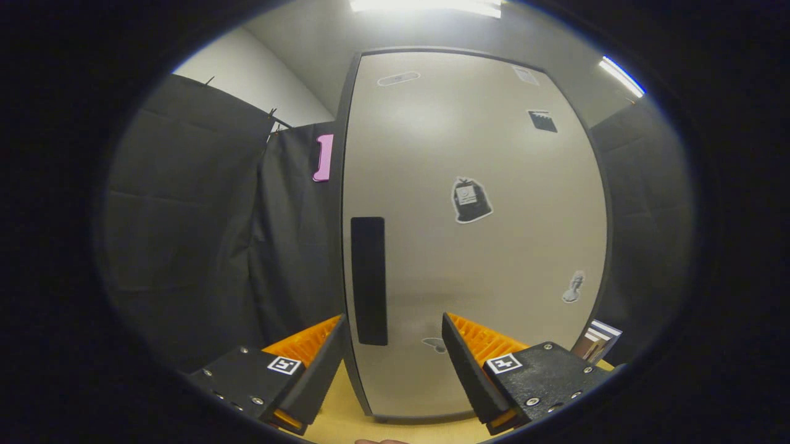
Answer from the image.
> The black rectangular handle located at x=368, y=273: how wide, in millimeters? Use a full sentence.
Width-wise, the black rectangular handle located at x=368, y=273 comes in at 32 millimeters.
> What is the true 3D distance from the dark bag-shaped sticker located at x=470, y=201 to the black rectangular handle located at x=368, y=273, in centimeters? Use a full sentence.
As the crow flies, the dark bag-shaped sticker located at x=470, y=201 to the black rectangular handle located at x=368, y=273 is 12 centimeters.
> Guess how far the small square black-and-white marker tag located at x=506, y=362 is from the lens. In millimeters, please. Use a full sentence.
The range from the camera to the small square black-and-white marker tag located at x=506, y=362 is 64 millimeters.
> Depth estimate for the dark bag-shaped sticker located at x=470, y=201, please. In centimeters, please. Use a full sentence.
The distance between the lens and the dark bag-shaped sticker located at x=470, y=201 is 18 centimeters.
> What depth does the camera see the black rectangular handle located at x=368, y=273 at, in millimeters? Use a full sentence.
From where the picture was taken, the black rectangular handle located at x=368, y=273 is about 181 millimeters away.
